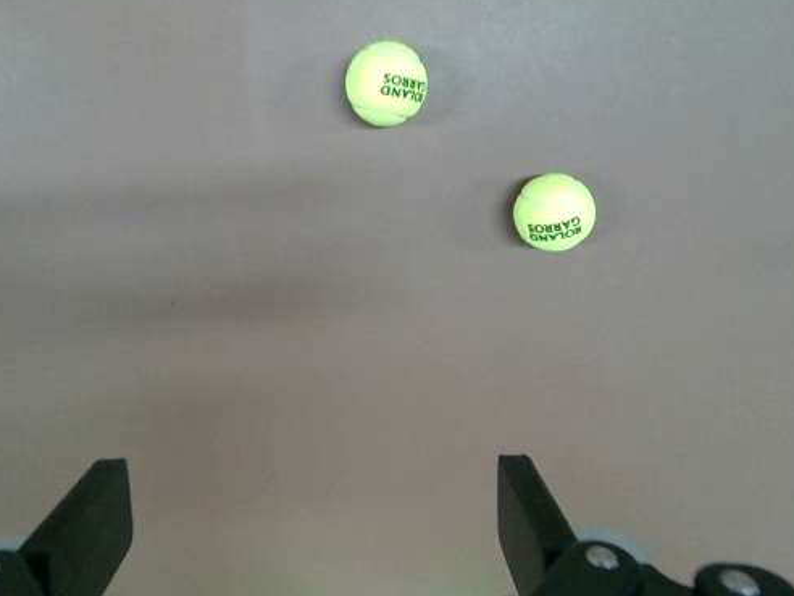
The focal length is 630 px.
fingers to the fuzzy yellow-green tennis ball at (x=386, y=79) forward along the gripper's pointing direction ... 0.346 m
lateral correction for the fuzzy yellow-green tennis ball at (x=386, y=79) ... 0.038 m to the right
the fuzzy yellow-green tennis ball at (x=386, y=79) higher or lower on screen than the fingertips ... higher
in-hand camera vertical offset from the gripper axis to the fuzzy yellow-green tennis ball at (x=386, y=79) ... 0.146 m up
